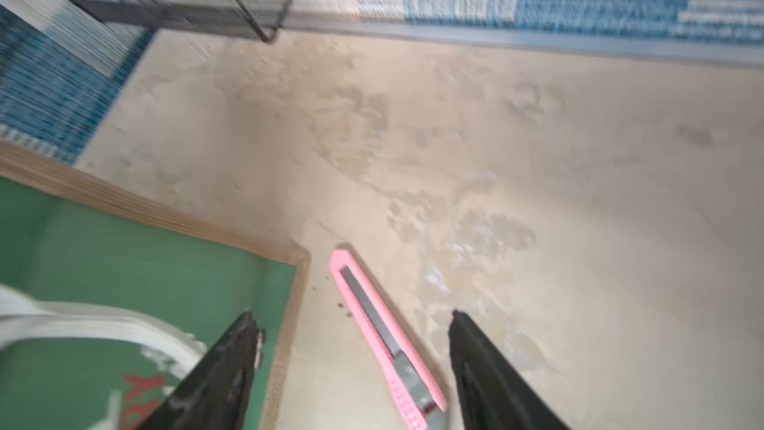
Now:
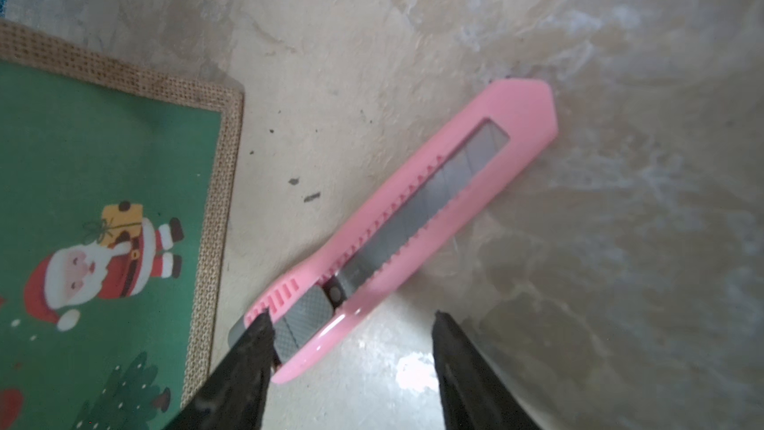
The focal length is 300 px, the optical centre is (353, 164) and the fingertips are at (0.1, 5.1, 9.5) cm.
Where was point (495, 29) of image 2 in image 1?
[430, 246]
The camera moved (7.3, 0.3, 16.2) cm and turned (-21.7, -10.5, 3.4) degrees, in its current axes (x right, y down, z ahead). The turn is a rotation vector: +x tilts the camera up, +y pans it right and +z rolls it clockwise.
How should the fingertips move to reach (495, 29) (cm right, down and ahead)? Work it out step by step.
In image 1: (430, 246)
Lens distortion: small, but non-square pixels can throw off triangulation
Depth ≈ 10.0 cm
Right of the camera ≈ 4.8 cm
Down from the camera ≈ -4.2 cm
From the fingertips = (right, down, depth) − fingertips = (4.8, -4.2, 10.0) − (0.1, 5.1, 9.5) = (4.7, -9.3, 0.5) cm
Between the fingers? no
